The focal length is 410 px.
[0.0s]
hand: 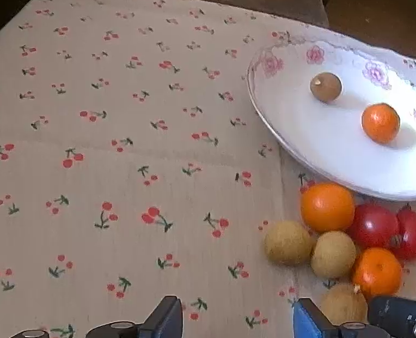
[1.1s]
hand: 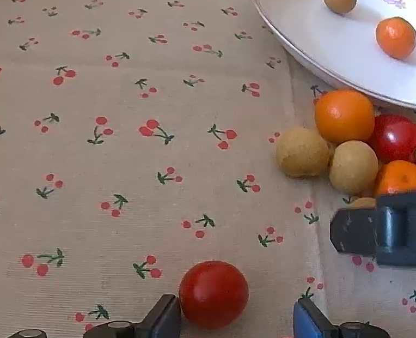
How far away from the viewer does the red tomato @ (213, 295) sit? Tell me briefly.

The red tomato @ (213, 295) sits about 15.1cm away.

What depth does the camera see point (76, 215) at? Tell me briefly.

It's 18.3cm away.

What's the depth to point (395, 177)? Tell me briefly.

Its depth is about 20.3cm.

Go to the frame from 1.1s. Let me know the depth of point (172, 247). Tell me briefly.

I'd estimate 18.4cm.

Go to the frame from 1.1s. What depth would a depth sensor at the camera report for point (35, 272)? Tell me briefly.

Roughly 16.5cm from the viewpoint.

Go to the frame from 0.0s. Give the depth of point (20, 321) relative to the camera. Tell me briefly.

18.1cm, roughly.

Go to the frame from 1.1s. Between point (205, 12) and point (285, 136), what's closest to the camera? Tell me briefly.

Looks like point (285, 136).

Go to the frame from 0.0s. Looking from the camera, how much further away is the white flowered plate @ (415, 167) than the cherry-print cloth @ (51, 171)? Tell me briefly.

The white flowered plate @ (415, 167) is farther by 6.1cm.

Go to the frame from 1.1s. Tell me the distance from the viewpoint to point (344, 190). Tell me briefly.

Depth: 20.8cm.

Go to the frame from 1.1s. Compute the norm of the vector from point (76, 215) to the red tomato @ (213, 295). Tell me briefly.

Approximately 7.6cm.

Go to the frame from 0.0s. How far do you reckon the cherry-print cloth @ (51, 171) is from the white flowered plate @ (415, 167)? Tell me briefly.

roughly 27.4cm

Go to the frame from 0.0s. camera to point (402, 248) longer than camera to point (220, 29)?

No

